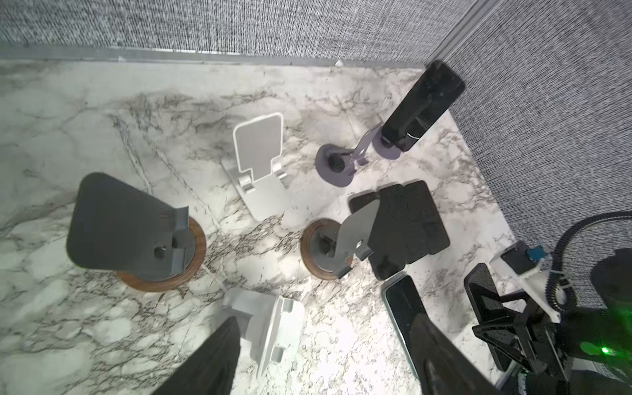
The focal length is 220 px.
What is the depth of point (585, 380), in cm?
36.3
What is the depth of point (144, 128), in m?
0.309
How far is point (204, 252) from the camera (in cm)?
29.1
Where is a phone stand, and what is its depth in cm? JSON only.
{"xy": [253, 168], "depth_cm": 29.7}
